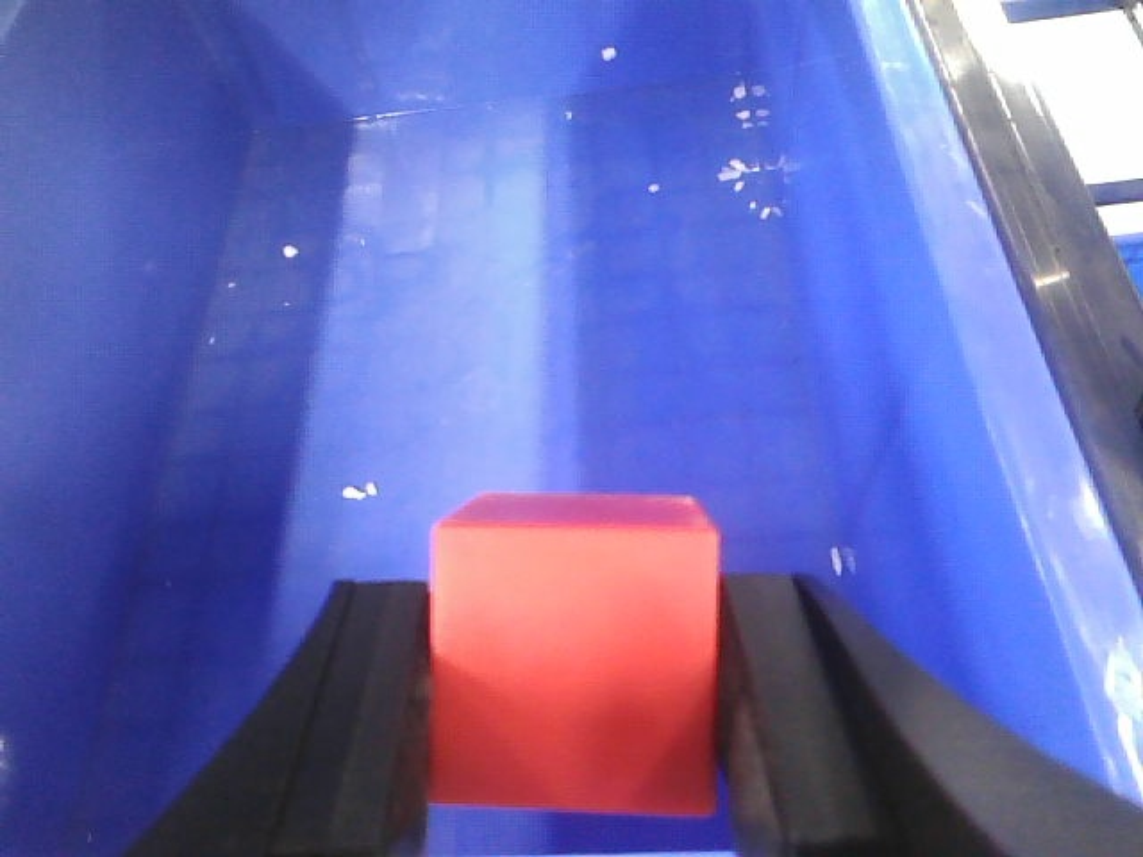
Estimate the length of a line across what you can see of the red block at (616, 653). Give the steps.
Real span: about 3.3 cm
Edges: (432, 651), (716, 655)
Apparent span = sqrt((716 - 432)^2 + (655 - 651)^2) = 284 px
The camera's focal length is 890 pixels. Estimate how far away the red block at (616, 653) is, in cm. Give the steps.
Depth = focal length * real span / apparent span = 890 * 3.3 / 284 = 10.3 cm
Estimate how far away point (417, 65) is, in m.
0.535
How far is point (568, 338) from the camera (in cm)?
44.5
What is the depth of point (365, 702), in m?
0.088
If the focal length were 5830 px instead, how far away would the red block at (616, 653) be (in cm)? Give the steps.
Depth = focal length * real span / apparent span = 5830 * 3.3 / 284 = 67.7 cm
